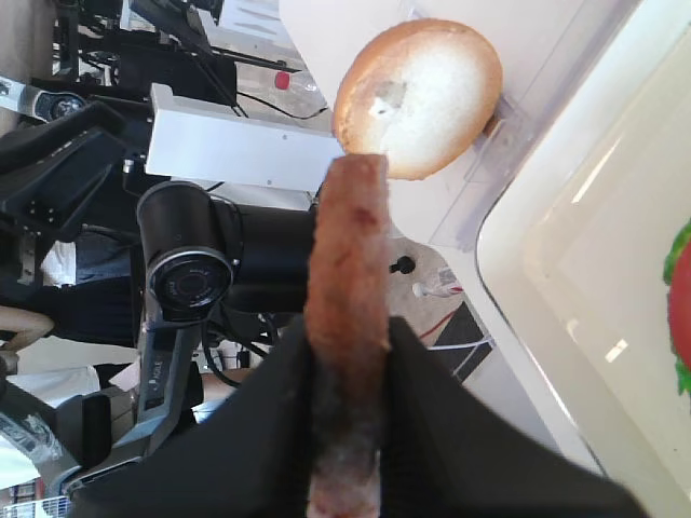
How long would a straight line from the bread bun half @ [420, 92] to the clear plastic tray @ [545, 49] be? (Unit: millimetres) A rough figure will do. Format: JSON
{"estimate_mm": 73}
